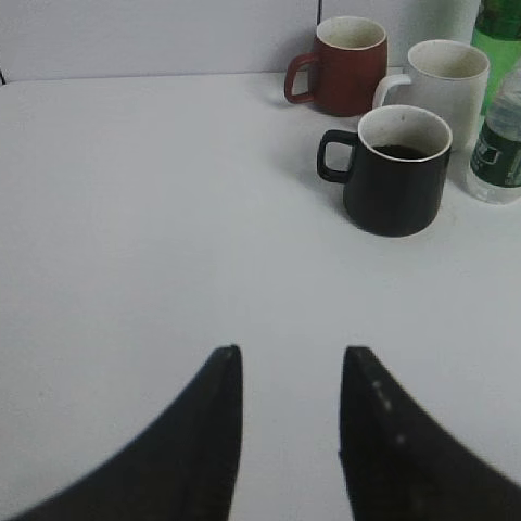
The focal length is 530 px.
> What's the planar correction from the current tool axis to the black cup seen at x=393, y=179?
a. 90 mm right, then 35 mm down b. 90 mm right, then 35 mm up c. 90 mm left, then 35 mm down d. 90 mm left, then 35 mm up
a
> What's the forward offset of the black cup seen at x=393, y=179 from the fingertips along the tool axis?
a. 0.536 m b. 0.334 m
b
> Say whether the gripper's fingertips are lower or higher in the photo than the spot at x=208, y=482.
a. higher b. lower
a
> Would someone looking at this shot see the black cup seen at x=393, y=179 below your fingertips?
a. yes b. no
b
